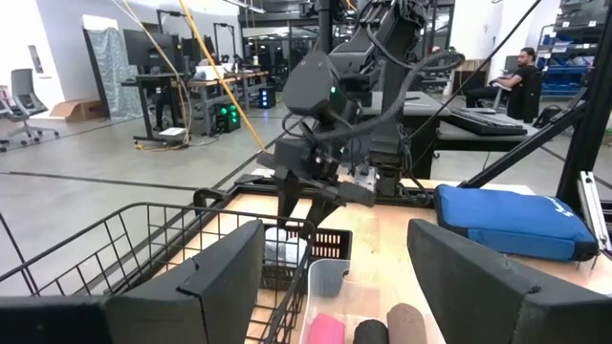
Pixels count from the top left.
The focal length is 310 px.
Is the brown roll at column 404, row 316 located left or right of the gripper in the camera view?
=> right
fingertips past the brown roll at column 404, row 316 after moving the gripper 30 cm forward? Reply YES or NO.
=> YES
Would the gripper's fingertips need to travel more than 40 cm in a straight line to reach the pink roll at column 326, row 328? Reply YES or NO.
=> NO
